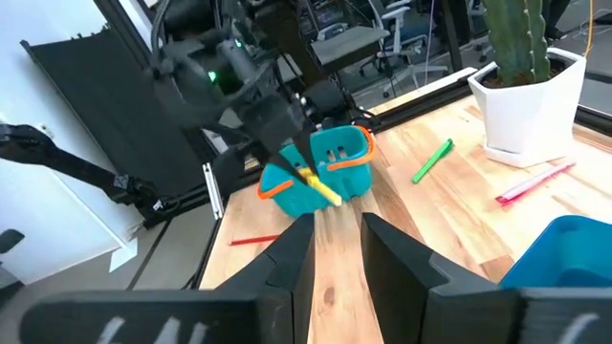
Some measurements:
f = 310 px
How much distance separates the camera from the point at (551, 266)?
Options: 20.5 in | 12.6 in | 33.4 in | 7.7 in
12.6 in

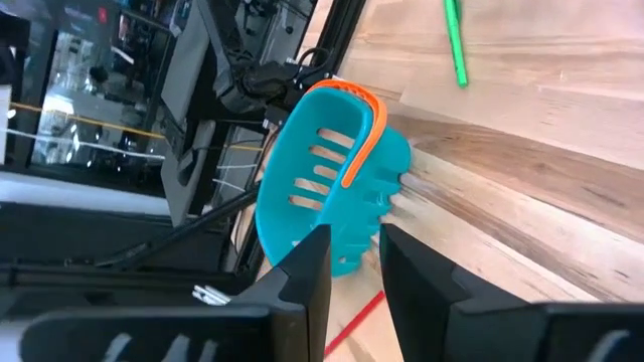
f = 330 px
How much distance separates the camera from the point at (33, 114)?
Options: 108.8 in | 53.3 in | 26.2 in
108.8 in

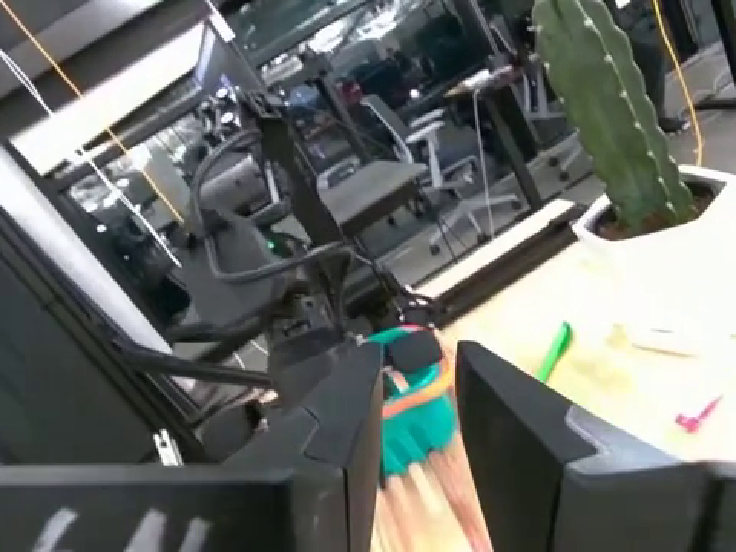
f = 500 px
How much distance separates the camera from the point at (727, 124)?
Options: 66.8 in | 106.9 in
106.9 in

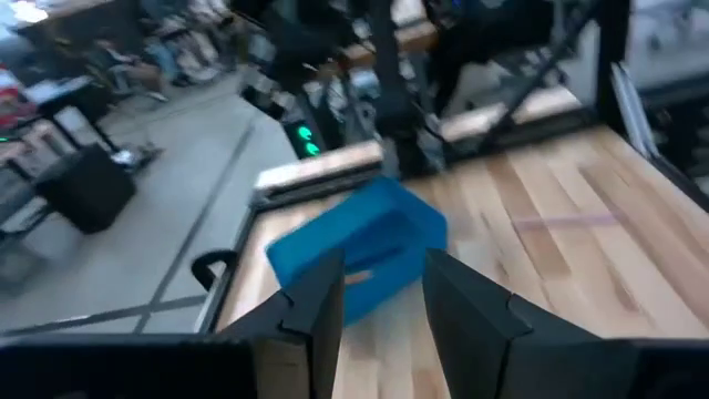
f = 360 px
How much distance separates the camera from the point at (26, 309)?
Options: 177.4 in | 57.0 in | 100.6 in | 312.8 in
100.6 in

